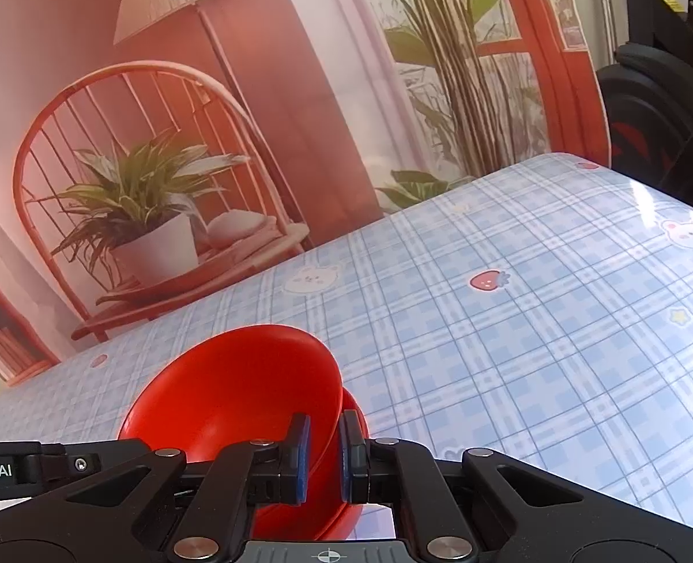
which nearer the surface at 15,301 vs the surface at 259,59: the surface at 259,59
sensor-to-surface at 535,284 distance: 29 centimetres
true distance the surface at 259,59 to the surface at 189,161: 17 centimetres
